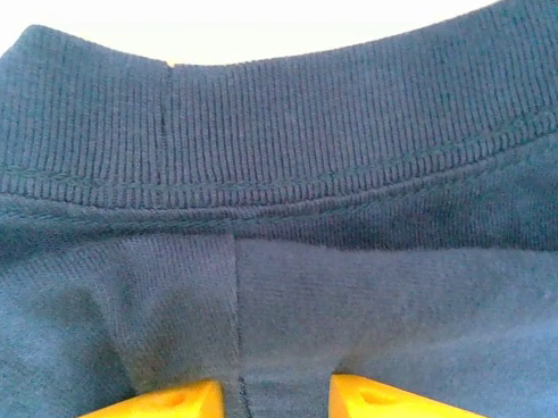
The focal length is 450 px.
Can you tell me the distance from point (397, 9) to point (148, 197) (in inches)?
2.04

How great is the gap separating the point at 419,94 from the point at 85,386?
0.085m

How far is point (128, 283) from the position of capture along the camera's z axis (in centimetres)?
8.1

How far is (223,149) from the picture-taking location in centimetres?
8.0

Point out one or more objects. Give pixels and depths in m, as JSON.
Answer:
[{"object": "ribbed collar", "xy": [286, 126], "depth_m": 0.080}]

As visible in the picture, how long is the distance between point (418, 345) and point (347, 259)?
2.3 centimetres

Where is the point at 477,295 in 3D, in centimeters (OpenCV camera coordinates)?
(3.8, 1.7, 8.5)

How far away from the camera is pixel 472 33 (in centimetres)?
8.0

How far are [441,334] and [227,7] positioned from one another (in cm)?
7.0

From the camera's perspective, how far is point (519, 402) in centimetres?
9.5

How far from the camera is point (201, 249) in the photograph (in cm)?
8.1

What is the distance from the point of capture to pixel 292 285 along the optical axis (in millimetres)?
82

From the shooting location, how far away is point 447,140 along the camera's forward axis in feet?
0.265

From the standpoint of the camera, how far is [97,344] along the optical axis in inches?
3.30

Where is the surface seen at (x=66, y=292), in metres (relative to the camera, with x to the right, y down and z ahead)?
(-0.039, 0.015, 0.081)
